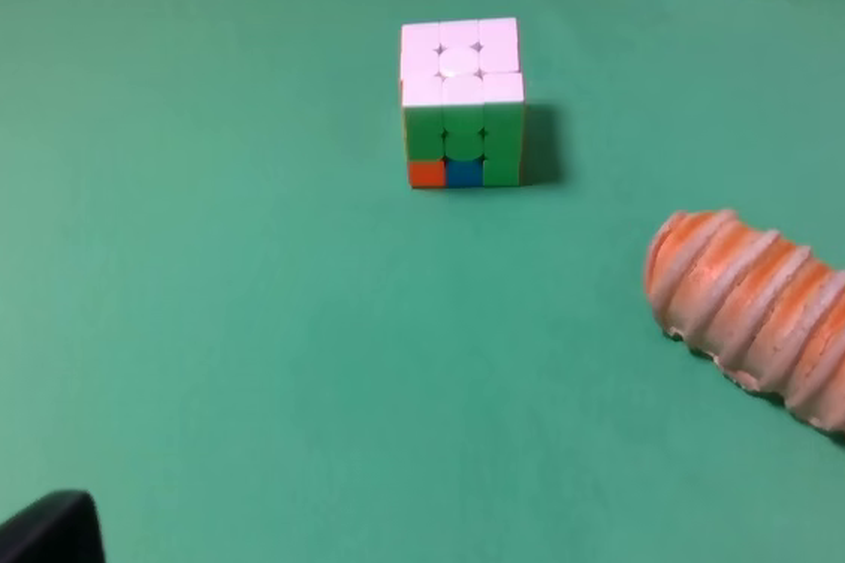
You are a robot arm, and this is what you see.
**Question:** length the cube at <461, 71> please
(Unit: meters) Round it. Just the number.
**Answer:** 0.08

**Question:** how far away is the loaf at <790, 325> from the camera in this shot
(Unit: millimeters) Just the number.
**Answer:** 357

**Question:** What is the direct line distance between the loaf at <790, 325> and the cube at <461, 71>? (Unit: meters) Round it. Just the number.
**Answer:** 0.18

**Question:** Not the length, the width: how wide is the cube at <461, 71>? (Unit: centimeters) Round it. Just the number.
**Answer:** 5

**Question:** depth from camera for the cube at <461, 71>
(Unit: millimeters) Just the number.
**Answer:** 413

